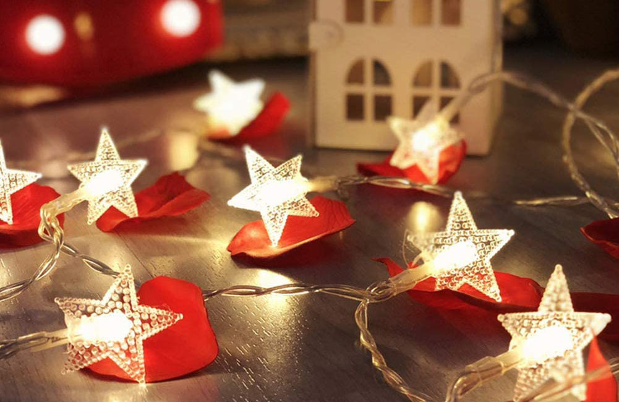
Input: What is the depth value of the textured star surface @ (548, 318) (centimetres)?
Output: About 40.9 cm.
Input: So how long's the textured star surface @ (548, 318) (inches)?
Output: About 1.7 in.
